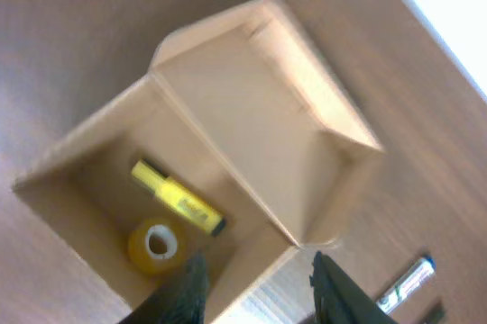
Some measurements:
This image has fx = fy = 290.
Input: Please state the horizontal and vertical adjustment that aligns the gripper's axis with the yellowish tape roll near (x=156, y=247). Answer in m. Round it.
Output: The gripper should go 0.11 m left and 0.14 m down.
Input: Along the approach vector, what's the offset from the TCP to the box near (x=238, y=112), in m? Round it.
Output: About 0.19 m, forward only.
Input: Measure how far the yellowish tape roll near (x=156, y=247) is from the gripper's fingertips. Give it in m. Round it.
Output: Around 0.25 m, I'd say.
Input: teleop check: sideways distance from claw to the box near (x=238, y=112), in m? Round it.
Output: 0.02 m left, approximately.
